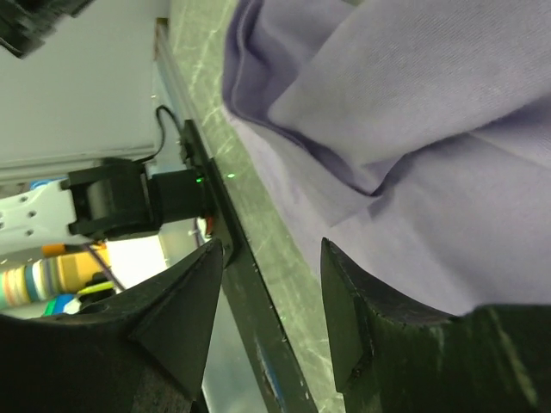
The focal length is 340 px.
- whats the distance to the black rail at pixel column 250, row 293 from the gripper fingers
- 0.243 metres
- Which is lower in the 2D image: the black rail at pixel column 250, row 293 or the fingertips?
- the black rail at pixel column 250, row 293
